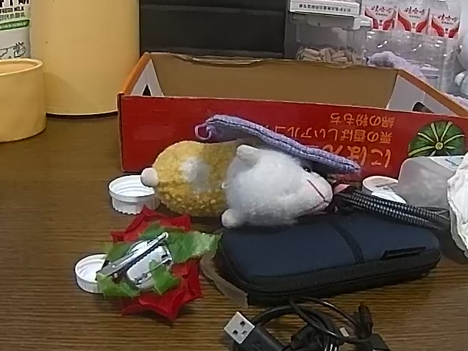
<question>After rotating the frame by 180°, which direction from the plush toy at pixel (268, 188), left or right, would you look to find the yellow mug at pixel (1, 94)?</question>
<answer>Right.</answer>
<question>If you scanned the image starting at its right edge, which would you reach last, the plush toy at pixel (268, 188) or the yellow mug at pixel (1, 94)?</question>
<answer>The yellow mug.</answer>
